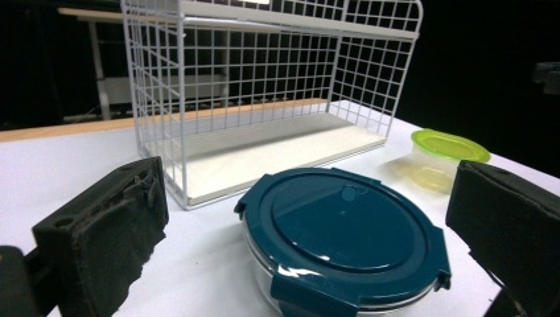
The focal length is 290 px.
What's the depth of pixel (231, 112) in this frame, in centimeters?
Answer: I'd estimate 59.2cm.
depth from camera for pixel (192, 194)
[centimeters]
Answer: Roughly 31.2cm from the viewpoint.
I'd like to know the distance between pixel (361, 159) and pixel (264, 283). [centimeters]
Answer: I'd say 32.6cm.
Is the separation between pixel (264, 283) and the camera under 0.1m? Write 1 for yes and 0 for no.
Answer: 0
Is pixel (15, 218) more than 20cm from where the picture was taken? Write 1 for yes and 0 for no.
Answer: 1
